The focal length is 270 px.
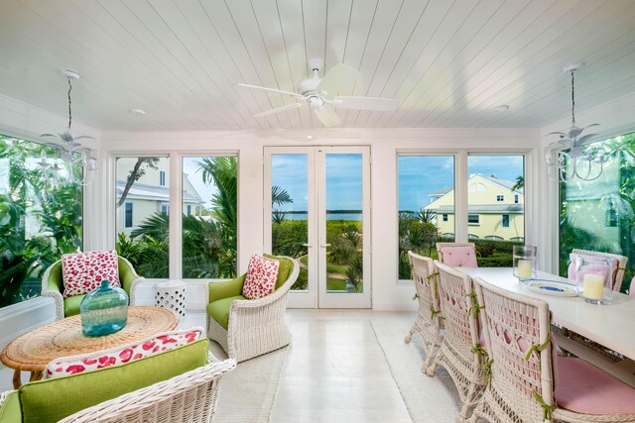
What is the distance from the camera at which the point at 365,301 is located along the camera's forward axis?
12.2 ft

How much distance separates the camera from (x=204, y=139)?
146 inches

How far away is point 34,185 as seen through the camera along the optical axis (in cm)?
298

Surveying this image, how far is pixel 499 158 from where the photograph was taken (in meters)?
3.77

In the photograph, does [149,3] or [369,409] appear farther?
[369,409]

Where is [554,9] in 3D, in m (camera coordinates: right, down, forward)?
(1.31, -1.12, 1.48)

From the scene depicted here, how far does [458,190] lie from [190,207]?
12.4 feet

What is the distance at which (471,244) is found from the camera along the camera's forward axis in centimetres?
307

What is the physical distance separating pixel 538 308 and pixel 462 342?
0.90 m

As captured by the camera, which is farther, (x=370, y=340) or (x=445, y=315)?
(x=370, y=340)

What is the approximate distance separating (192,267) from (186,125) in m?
1.97

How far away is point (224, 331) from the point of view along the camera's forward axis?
2.47 m

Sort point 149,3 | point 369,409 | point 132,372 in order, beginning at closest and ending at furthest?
point 132,372
point 149,3
point 369,409

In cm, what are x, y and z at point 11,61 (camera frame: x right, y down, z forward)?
(-227, -111, 198)

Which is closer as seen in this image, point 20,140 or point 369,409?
point 369,409

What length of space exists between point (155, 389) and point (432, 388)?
1.96 m

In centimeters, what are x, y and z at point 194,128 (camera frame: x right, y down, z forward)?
(-164, -112, 359)

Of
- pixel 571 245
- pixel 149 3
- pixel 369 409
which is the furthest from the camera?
pixel 571 245

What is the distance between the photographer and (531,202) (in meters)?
3.69

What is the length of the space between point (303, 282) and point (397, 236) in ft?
4.81

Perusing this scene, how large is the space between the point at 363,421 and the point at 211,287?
5.93 ft

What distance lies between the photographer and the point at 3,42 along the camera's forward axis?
1739mm

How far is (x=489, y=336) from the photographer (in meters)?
1.49
